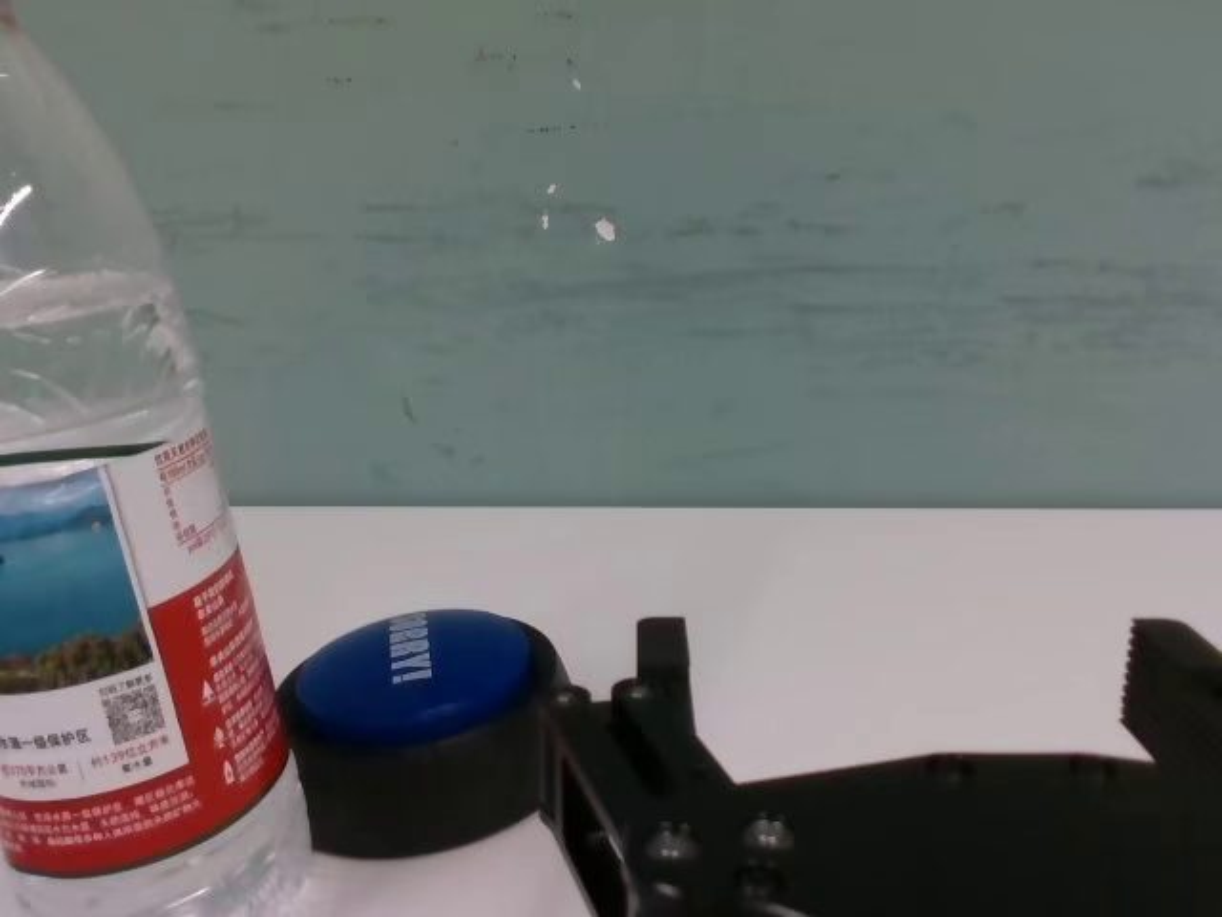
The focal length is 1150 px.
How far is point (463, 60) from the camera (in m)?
0.480
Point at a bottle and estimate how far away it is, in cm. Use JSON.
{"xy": [149, 791], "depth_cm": 23.7}
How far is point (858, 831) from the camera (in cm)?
11.1
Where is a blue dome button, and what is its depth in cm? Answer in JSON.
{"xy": [426, 677], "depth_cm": 30.5}
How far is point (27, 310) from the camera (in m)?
0.213
